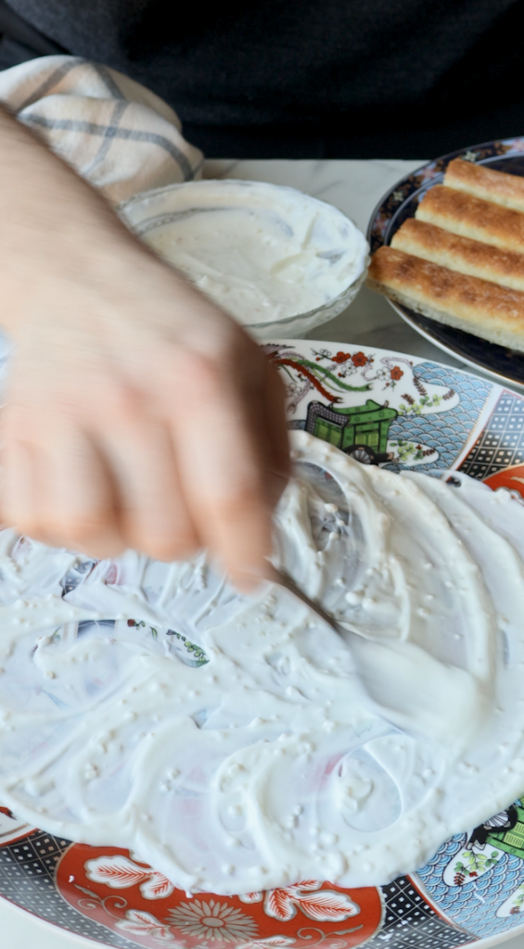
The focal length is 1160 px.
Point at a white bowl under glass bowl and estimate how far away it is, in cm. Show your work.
Location: (255, 250)
Edges: (122, 203), (358, 286)
Size in the image = sqrt((358 - 122)^2 + (286 - 203)^2) = 250 px
Physical size: about 14.0 cm
Depth = focal length * physical size / size in the image = 1160 * 14.0 / 250 = 65.0 cm
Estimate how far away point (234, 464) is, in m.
0.32
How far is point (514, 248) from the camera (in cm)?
66.3
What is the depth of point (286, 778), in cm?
42.7
